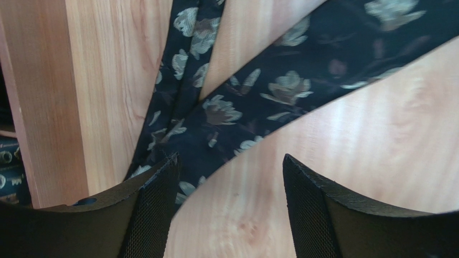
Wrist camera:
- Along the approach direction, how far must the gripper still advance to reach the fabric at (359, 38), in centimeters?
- About 6.4 cm, forward only.
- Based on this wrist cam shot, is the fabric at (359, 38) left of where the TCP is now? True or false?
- False.
